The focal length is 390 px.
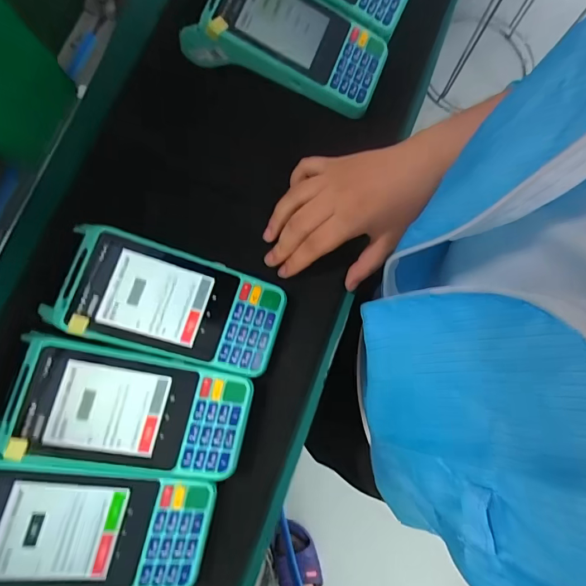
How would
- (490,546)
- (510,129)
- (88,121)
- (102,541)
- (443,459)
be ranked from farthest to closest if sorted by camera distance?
(88,121) > (102,541) > (510,129) > (443,459) > (490,546)

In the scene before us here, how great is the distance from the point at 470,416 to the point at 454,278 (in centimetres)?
11.0

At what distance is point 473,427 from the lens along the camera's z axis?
0.625ft

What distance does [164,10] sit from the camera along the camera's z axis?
0.40 metres

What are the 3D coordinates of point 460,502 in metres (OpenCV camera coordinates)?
(0.085, 0.105, 0.194)

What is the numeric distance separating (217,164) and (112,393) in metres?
0.34

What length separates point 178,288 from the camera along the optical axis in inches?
11.46

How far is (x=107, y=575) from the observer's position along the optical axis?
269mm

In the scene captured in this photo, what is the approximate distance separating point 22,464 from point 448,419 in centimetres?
25.8

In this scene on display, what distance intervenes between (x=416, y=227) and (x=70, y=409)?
0.842 ft

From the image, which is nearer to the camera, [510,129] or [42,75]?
[510,129]

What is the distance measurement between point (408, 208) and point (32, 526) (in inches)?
12.75

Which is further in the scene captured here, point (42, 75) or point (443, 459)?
point (42, 75)

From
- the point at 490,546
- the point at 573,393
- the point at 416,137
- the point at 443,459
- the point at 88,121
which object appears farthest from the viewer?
the point at 88,121

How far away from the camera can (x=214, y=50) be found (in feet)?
1.07

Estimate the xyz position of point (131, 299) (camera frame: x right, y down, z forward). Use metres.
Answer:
(-0.112, 0.003, 0.283)

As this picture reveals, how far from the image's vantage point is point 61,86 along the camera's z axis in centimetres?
35.4

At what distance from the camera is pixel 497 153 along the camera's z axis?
0.786ft

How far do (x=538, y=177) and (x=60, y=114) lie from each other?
39.9 cm

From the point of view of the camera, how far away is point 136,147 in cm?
46.9

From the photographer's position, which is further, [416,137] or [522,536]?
[416,137]

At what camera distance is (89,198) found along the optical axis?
472 mm

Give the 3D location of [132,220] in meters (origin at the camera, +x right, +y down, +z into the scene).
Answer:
(-0.205, -0.096, 0.517)
